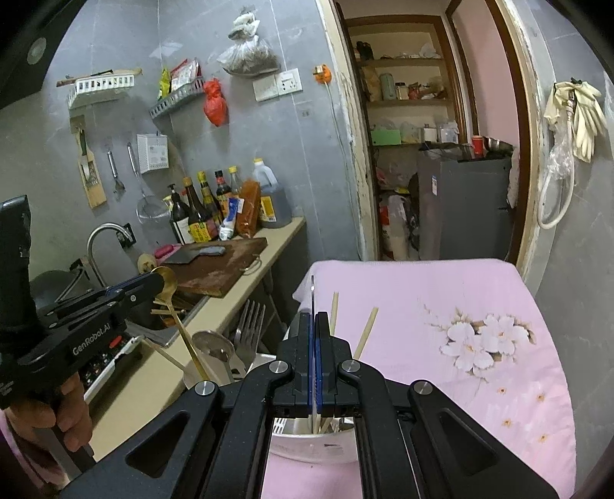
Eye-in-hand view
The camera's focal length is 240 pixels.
Say how far the table seen at (441, 292) is from the white utensil holder seen at (307, 449). Report lengths in inches. Return JSON.
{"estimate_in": 14.5}
So is the white utensil holder seen at (307, 449) further from the camera than 10 inches, would you say? Return JSON.
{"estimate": false}
What's the distance to the gold spoon seen at (169, 284) from the camera position? Report lengths in inches. Return JSON.
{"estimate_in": 7.2}
The table seen at (441, 292) is how far from the camera? Report lengths in inches. Return JSON.
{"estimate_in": 15.8}
Is it the case that the spot at pixel (423, 321) is closer to the camera than the spot at pixel (355, 135)? Return JSON.
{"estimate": true}
What depth does the camera see the counter seen at (161, 369) at? Report lengths in inches. Return JSON.
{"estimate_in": 13.5}
Please tell me the depth of the spot at pixel (220, 147) as seen from the camera. Report lengths in inches. Return JSON.
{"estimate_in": 32.2}
depth check: the spot at pixel (454, 214) beyond the spot at pixel (252, 124)? Return JSON.
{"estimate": true}
